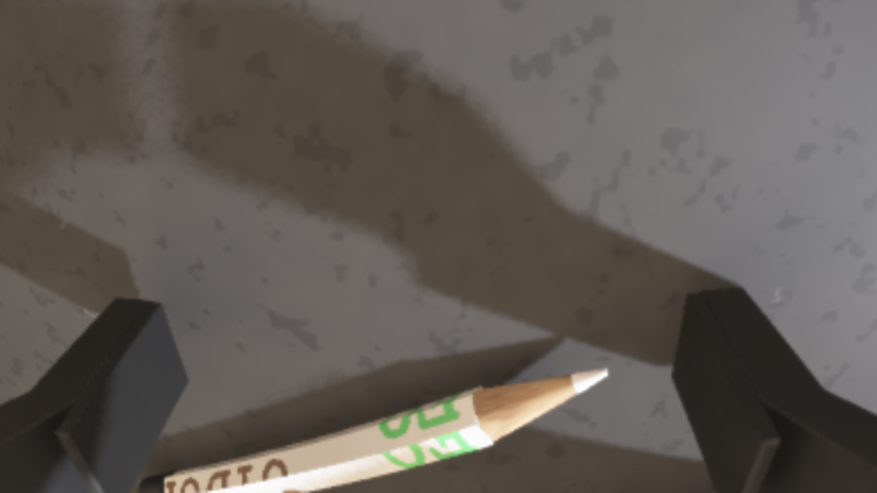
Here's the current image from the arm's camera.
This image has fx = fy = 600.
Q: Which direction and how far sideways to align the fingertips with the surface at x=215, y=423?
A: 4.3cm to the left
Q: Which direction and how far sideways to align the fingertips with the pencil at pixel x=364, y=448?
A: 1.0cm to the left
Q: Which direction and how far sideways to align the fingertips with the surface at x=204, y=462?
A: 5.1cm to the left
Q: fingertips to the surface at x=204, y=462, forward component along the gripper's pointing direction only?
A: About 1.0cm
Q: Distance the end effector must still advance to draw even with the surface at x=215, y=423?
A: About 0.9cm
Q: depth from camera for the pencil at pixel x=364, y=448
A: About 9.3cm
